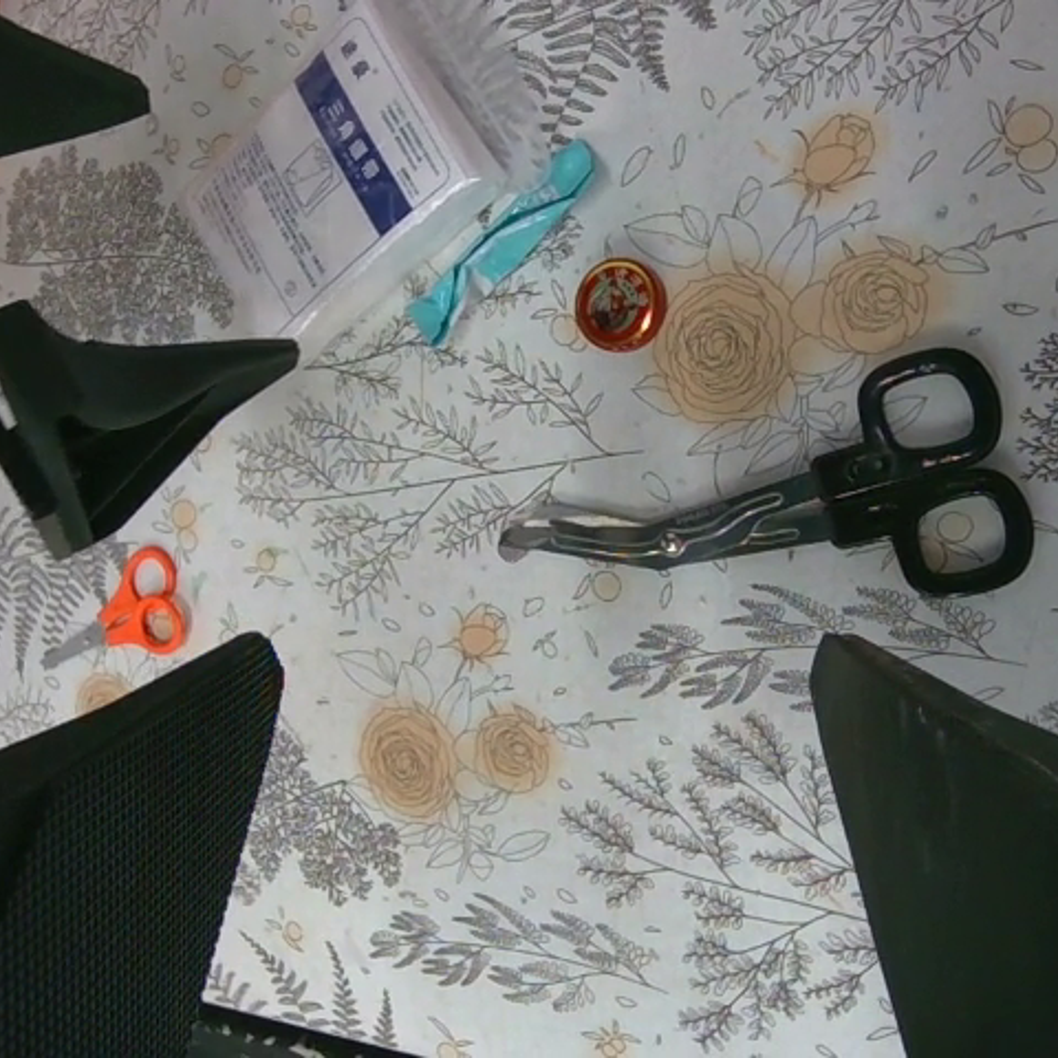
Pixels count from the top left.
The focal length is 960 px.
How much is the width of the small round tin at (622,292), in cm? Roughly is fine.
The estimated width of the small round tin at (622,292) is 3 cm.
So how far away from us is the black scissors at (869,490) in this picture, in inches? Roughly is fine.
The black scissors at (869,490) appears at a camera distance of 10 in.
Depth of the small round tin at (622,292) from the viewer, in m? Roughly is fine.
In camera coordinates, the small round tin at (622,292) has a depth of 0.27 m.
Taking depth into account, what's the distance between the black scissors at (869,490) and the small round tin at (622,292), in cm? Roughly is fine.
Straight-line distance, the black scissors at (869,490) to the small round tin at (622,292): 9 cm.
